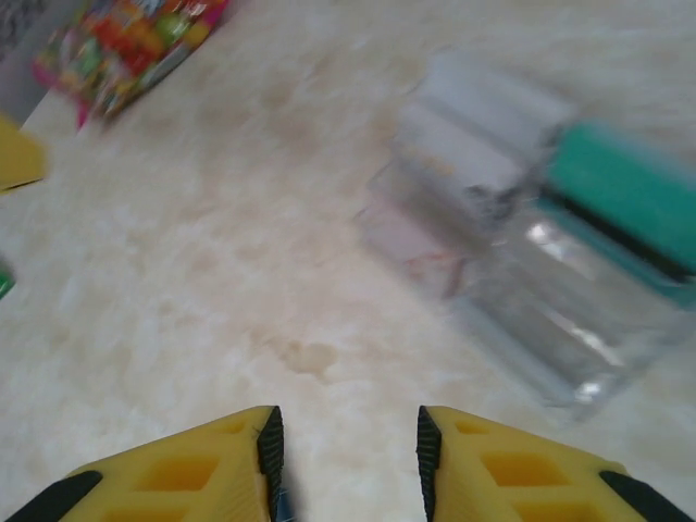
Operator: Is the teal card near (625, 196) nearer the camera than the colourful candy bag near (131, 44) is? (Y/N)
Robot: Y
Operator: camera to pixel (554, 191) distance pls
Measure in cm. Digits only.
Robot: 23.0
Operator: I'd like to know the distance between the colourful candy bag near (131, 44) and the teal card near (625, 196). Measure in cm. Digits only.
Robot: 51.0
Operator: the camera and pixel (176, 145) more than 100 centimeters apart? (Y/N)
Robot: N
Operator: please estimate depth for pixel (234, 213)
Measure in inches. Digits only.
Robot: 15.8
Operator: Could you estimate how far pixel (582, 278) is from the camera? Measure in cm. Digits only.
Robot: 24.0
